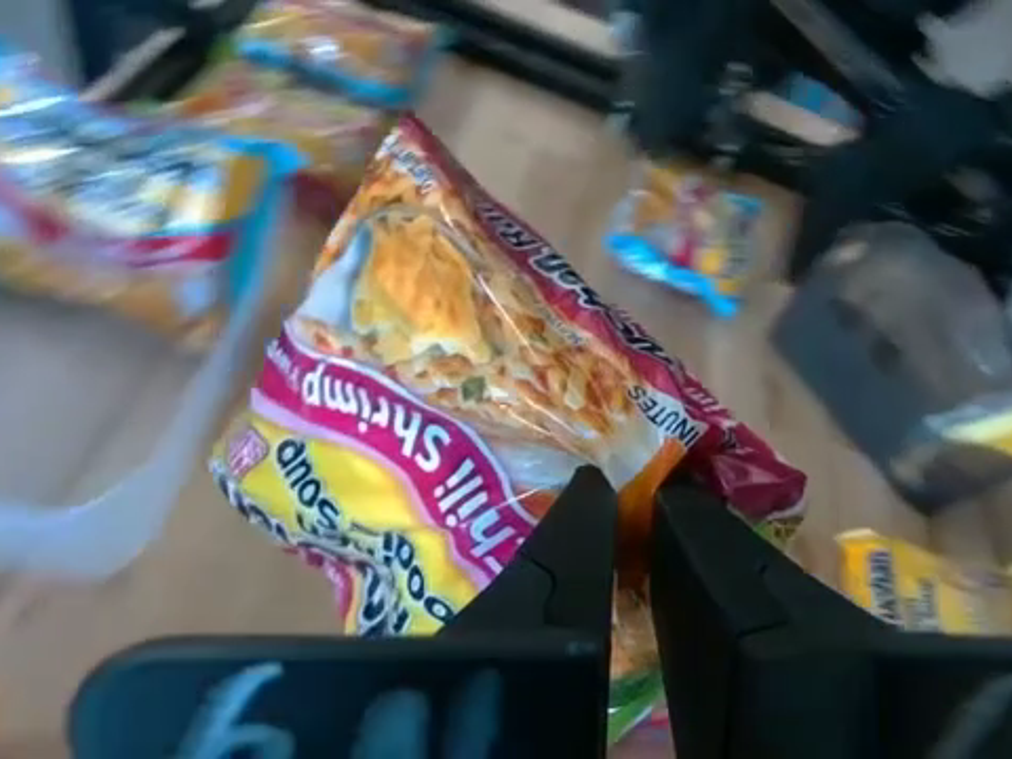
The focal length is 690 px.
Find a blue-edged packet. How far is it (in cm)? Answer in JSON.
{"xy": [682, 222], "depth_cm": 51.6}
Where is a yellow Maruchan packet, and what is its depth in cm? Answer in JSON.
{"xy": [930, 593], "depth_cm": 38.0}
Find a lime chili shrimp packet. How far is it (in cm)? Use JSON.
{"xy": [462, 380], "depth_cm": 12.0}
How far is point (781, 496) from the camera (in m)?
0.108
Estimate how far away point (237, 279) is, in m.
0.342
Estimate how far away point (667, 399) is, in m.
0.107
